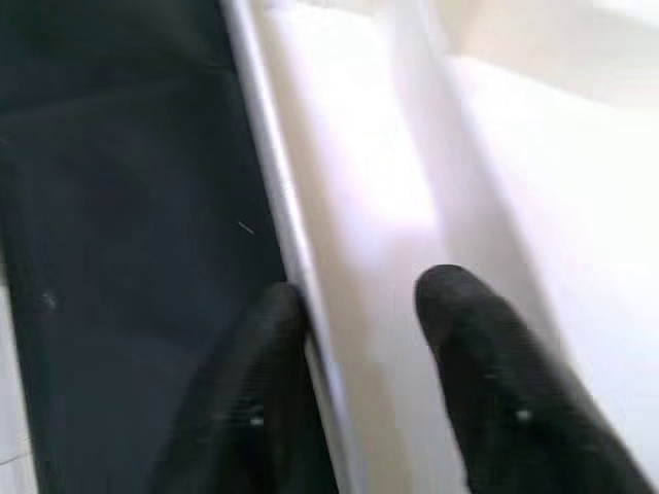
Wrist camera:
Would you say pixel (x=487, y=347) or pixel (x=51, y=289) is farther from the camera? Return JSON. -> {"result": "pixel (x=51, y=289)"}
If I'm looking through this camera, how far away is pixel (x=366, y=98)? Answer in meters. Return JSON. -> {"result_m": 0.181}
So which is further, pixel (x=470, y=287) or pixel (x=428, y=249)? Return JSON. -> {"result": "pixel (x=428, y=249)"}
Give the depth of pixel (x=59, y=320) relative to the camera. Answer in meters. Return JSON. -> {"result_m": 0.134}
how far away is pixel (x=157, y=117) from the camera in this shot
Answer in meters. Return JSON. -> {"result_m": 0.167}
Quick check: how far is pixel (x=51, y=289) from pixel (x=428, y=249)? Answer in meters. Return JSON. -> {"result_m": 0.133}
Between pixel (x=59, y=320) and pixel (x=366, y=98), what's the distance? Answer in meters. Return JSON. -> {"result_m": 0.144}
